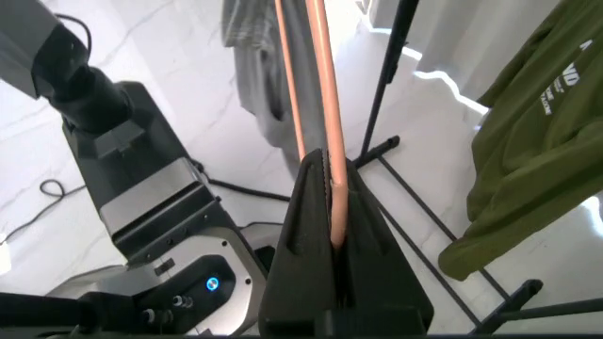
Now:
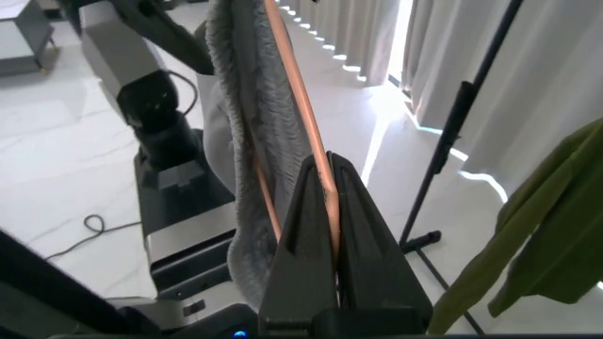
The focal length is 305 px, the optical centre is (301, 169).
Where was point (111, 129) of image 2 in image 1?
hidden
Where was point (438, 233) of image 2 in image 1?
[397, 137]
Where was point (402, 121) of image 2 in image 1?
[355, 25]
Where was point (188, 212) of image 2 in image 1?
[137, 176]
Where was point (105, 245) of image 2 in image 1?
[71, 208]
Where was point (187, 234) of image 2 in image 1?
[140, 199]
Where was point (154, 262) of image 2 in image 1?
[114, 233]
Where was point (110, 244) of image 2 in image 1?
[76, 206]
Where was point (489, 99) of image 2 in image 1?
out of view
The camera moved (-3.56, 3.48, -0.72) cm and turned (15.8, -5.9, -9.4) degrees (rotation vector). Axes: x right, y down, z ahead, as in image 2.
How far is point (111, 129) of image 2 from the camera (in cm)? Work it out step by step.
In image 1: hidden, so can't triangulate
Estimated depth ~ 175.5 cm
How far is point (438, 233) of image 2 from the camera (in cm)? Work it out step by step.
In image 1: (397, 137)
Lens distortion: small
With the camera's turn undone = (397, 137) rotated by (-15.8, 5.9, 9.4) degrees = (432, 242)
Shift in y = 242 - 233 = 9 px, too small to triangulate
Estimated depth ~ 127.0 cm
